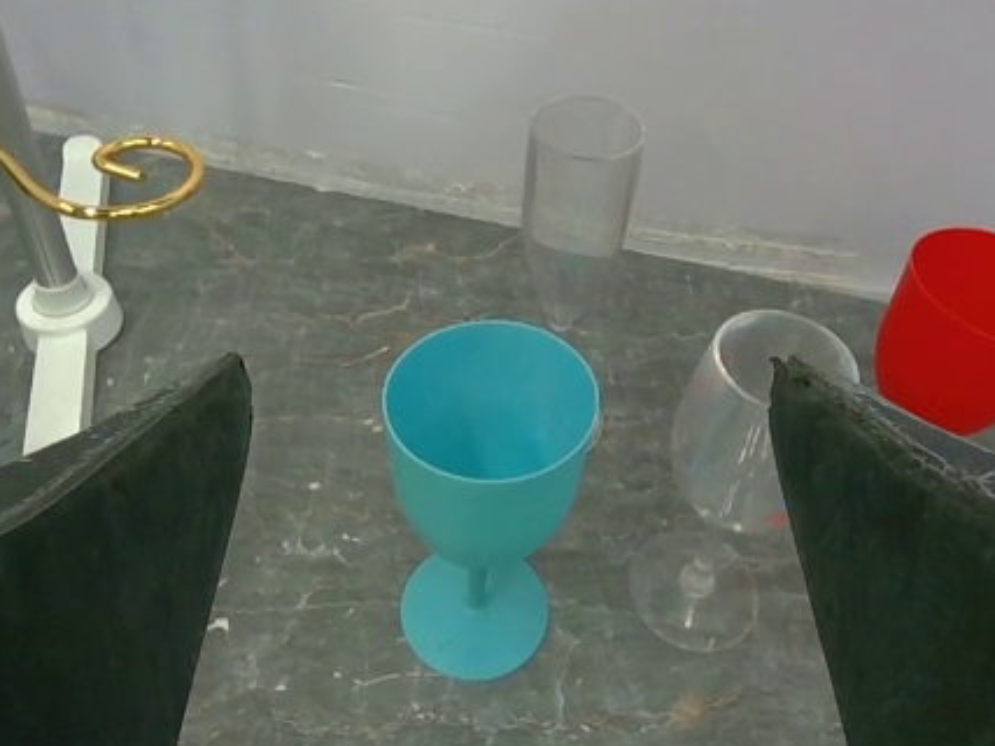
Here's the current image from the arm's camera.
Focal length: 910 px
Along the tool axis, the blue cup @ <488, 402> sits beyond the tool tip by 13.0 cm.
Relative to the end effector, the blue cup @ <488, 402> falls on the left.
